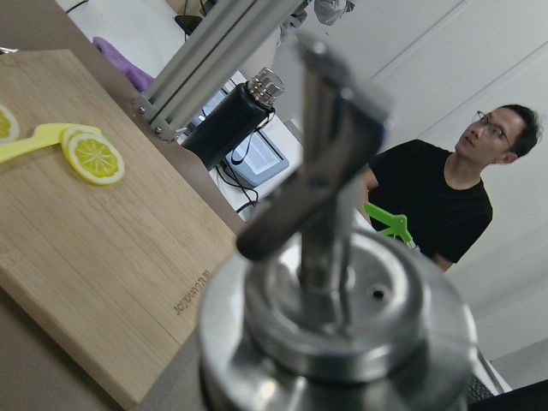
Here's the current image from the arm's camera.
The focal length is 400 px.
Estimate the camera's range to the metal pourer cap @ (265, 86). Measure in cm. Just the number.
61.8
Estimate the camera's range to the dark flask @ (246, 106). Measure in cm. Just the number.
62.1
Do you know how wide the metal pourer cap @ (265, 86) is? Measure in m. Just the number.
0.051
